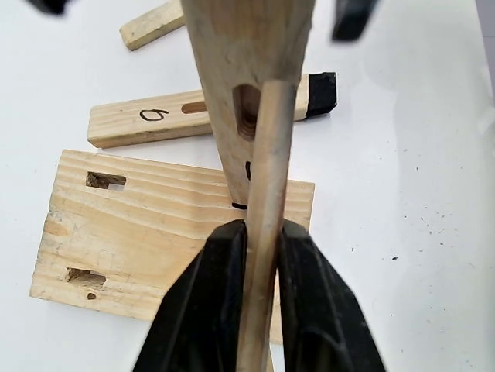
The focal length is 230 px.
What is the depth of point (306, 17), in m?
0.063
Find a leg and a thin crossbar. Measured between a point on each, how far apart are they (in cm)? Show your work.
Leg: at (233, 46), depth ≈ 7.0 cm
Thin crossbar: at (267, 155), depth ≈ 8.1 cm
Gap across the image ≈ 3.2 cm
Depth gap = 8.1 - 7.0 = 1.1 cm
Total distance = √(gap across the image² + depth gap²) = √(3.2² + 1.1²) = 3.4 cm
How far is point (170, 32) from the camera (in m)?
0.238
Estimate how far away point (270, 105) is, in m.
0.079
